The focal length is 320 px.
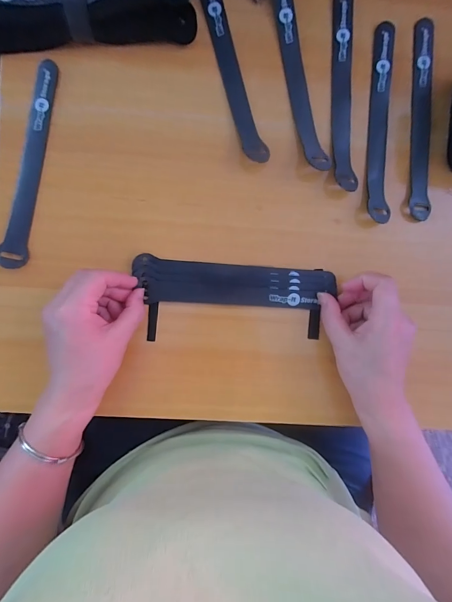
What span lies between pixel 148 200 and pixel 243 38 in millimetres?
196

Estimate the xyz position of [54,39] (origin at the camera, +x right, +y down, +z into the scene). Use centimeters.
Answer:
(-16.5, -25.2, 31.0)

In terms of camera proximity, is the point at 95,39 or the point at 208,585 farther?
the point at 95,39

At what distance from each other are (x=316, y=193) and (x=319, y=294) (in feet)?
0.34

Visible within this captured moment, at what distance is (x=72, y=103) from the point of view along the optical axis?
0.32 m

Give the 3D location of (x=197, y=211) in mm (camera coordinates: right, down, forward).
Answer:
(-27, -88, 315)

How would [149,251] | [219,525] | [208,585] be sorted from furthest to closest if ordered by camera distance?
1. [149,251]
2. [219,525]
3. [208,585]

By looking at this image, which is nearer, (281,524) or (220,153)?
(281,524)

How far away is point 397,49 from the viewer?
13.39 inches

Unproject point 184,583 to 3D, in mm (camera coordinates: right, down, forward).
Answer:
(-21, 139, 159)

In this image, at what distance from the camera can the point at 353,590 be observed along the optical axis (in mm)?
158

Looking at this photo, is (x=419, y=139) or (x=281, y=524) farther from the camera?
(x=419, y=139)

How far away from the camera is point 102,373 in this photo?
0.887 ft

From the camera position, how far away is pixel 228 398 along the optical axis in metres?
0.33

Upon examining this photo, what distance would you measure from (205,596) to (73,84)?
0.42 m

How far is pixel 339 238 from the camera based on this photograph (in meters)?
0.33

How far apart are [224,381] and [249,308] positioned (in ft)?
0.26

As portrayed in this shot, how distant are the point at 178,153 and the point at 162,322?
0.554ft

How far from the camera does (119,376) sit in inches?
12.07

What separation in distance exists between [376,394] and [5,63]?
0.47 metres

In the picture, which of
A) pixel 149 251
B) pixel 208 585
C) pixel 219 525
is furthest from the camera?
pixel 149 251

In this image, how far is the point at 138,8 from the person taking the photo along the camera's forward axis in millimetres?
297

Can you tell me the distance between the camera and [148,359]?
1.040ft
